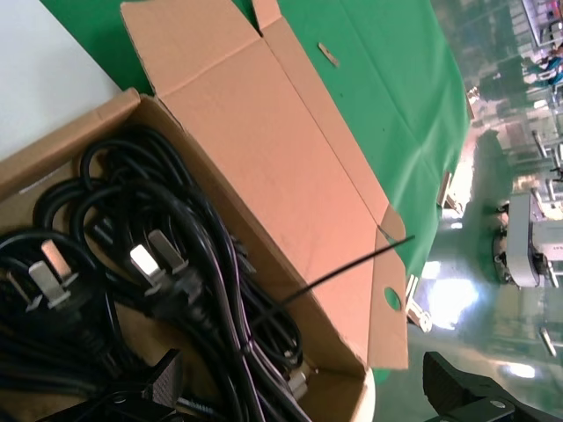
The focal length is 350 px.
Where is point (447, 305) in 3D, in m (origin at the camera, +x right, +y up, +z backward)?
(1.110, -0.626, -2.321)

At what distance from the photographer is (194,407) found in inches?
7.59

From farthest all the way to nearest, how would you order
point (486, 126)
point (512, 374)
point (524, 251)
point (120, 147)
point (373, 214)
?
point (486, 126) → point (512, 374) → point (524, 251) → point (373, 214) → point (120, 147)

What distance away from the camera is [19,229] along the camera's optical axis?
6.65 inches

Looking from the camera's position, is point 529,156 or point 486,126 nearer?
point 486,126

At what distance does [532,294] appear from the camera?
130.41 inches

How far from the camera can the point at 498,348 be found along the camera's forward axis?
2.814 metres

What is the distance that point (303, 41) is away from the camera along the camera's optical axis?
1.145 ft

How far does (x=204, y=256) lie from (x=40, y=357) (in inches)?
3.43

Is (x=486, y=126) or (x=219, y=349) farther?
(x=486, y=126)

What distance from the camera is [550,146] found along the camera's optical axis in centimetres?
483.5

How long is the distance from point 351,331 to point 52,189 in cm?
21.1

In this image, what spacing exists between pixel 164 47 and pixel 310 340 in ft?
0.716

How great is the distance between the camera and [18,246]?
15.4 centimetres

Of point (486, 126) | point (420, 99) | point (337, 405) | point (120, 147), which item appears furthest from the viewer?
point (486, 126)

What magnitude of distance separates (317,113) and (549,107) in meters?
6.502

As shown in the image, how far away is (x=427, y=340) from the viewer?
209.5 cm

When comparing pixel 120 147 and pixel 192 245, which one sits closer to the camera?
pixel 192 245

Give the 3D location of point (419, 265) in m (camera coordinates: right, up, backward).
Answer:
(0.184, -0.070, -0.465)

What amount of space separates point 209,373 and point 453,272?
2.560m

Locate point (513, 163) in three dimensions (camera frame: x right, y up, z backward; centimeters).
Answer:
(253.7, 55.4, -376.6)

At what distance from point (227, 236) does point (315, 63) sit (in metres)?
0.261

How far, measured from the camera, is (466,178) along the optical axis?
2813 mm
